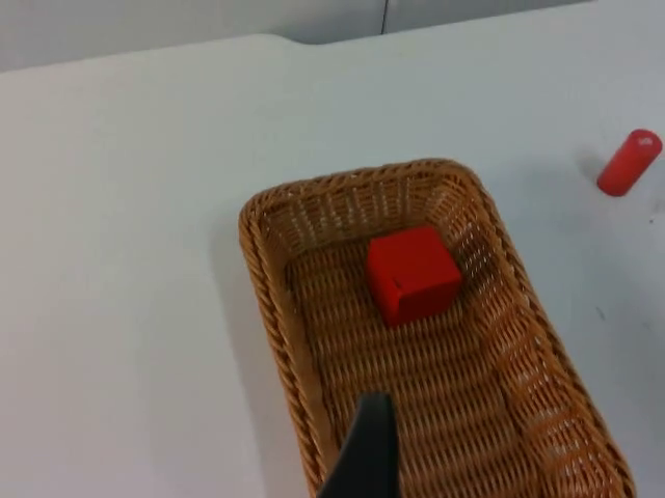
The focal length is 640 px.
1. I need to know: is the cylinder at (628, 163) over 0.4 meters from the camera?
Yes.
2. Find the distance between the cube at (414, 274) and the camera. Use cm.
43.9 centimeters.
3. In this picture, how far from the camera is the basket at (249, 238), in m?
0.448 meters.
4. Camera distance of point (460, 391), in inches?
17.9 inches.
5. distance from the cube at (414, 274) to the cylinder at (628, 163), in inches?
9.2 inches.
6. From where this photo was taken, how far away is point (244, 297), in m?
0.496 meters.
